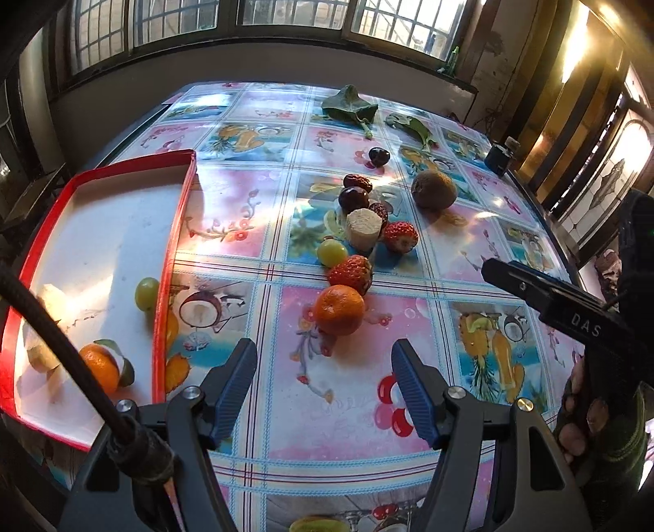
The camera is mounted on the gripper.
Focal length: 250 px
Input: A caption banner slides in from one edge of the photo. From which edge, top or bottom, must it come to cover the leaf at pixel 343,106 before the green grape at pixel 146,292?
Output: Top.
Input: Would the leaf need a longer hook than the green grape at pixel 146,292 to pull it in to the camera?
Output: Yes.
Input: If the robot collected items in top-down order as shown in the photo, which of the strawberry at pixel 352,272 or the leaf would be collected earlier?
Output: The leaf.
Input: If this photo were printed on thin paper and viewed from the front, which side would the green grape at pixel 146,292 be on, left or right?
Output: Left.
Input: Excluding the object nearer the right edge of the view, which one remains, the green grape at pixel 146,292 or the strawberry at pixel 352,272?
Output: The green grape.
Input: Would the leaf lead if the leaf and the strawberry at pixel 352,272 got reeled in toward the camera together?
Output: No.
